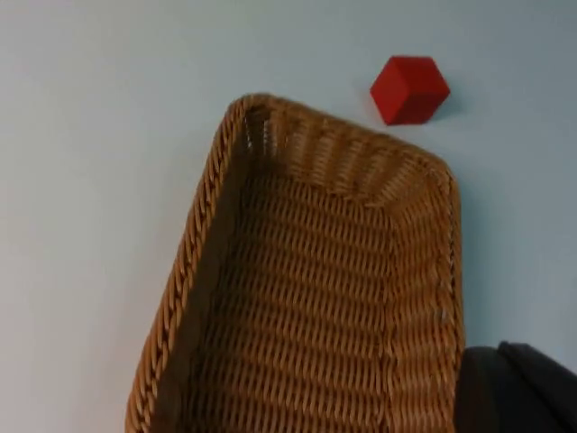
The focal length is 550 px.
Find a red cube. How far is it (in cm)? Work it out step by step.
Position in the image: (409, 89)
Edges: (392, 56), (425, 122)
Size in pixels = √((425 − 392)² + (122 − 56)²) = 74 px
True size ≈ 7.4 cm
Depth = focal length × true size / size in pixels = 550 × 7.4 / 74 = 55.0 cm
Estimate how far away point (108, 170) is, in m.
0.430
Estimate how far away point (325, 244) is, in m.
0.446
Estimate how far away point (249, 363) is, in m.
0.375
